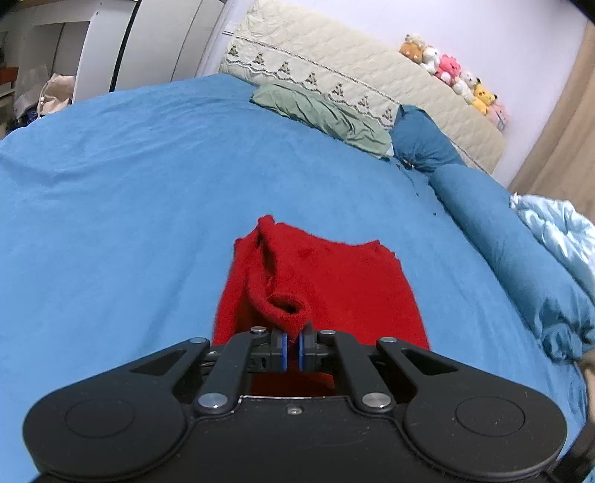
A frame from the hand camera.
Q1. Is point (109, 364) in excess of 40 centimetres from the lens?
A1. No.

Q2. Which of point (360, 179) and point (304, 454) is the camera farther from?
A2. Point (360, 179).

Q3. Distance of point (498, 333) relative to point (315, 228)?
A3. 42.9 centimetres.

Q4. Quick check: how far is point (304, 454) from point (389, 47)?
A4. 168.9 centimetres.

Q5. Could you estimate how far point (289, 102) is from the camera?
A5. 99.5 centimetres.

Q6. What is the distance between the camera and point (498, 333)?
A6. 42.8 centimetres.

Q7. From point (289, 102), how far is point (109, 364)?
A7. 110.2 centimetres.

